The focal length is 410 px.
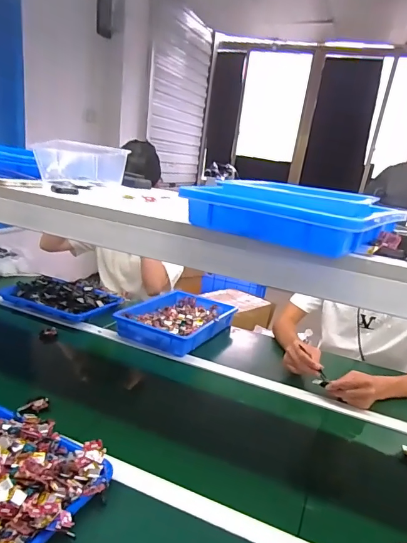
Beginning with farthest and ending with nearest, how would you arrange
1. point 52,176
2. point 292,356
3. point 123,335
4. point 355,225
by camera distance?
point 123,335 > point 292,356 > point 52,176 > point 355,225

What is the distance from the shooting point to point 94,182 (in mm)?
796

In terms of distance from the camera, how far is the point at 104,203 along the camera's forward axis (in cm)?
65.1

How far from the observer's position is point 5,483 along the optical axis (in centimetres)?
50.4

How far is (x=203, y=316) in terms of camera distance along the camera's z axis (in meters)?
1.265

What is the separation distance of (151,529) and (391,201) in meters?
0.866

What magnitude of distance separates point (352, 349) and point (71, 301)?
2.793 feet

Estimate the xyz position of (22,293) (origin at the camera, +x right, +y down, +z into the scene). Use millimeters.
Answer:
(-564, 75, 1260)

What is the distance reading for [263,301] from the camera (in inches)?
111.62

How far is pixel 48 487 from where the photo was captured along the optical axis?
1.709ft

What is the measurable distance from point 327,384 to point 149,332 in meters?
0.472

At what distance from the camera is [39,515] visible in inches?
18.95

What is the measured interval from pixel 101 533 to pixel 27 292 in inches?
35.54

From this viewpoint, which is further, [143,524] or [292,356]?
[292,356]

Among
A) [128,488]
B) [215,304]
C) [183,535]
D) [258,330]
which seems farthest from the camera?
[258,330]

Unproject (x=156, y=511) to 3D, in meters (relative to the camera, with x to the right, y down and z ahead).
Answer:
(-0.070, 0.361, 0.563)

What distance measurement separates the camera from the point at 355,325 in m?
1.181

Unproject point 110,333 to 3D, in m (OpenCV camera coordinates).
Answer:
(-0.262, 0.179, 1.122)

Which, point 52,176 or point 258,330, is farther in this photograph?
point 258,330

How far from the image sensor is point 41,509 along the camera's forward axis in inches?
19.20

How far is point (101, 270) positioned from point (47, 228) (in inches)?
33.22

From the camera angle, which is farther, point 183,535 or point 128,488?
point 128,488

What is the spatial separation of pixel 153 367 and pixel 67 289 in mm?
376
